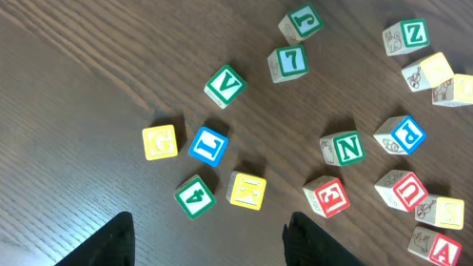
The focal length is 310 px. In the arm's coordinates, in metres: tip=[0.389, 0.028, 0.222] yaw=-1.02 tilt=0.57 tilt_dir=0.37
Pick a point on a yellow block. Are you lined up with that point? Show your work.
Yellow block: pixel (158, 135)
Spot straight below the gripper: (181, 176)
Gap right in the image ≈ -0.024 m
Gap up in the image ≈ 0.041 m
Image right, in the arm's axes = (cos(yaw), sin(yaw)) = (cos(-1.02), sin(-1.02)) = (0.523, -0.852)
Image up, in the arm's axes = (-sin(yaw), cos(yaw)) = (0.852, 0.523)
Move = gap right × image right + gap up × image up = -0.024 × (0.523, -0.852) + 0.041 × (0.852, 0.523) = (0.022, 0.042) m
New position = tip + move = (0.389, 0.028) + (0.022, 0.042) = (0.411, 0.070) m
Length of the move = √(0.022² + 0.042²) = 0.047 m
Lined up (within 0.02 m)? 0.047 ≥ 0.02, so no
